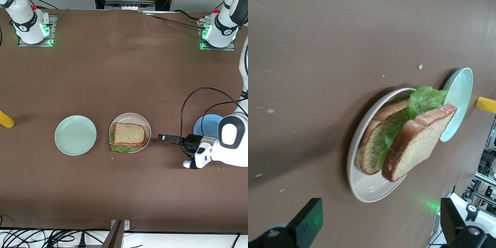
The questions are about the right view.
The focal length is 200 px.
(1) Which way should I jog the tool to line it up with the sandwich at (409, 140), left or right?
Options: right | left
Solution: right
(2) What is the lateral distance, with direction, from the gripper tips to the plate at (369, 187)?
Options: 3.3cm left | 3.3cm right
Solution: 3.3cm left
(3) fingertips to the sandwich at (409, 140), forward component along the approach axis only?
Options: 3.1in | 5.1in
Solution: 3.1in
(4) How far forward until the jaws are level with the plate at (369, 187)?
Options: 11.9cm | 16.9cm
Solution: 16.9cm
